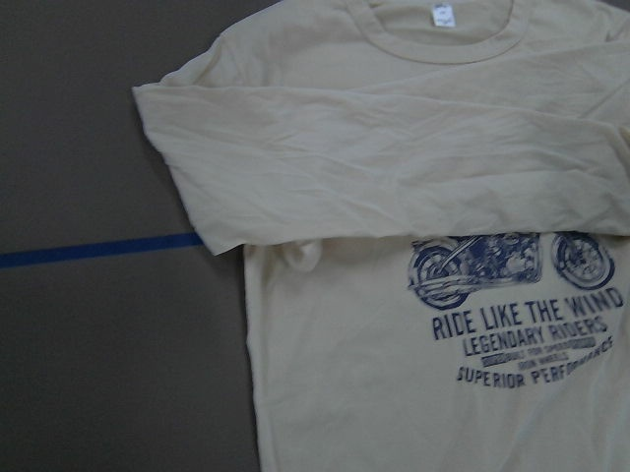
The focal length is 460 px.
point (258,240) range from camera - 0.32 metres.
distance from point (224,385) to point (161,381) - 0.04 metres.
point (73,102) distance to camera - 0.34 metres.
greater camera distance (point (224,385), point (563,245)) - Point (563,245).
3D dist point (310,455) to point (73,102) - 0.30 metres.
